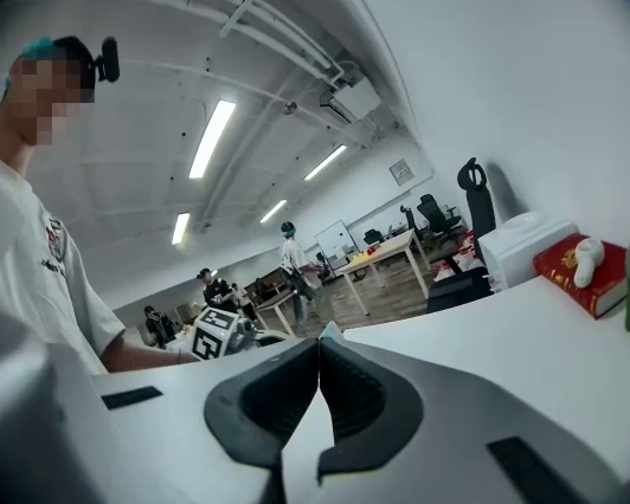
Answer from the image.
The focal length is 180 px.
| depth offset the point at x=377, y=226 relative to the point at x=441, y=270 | 3.46 meters |
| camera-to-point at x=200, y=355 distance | 0.27 meters |
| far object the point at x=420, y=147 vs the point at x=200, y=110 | The point at x=420, y=147 |
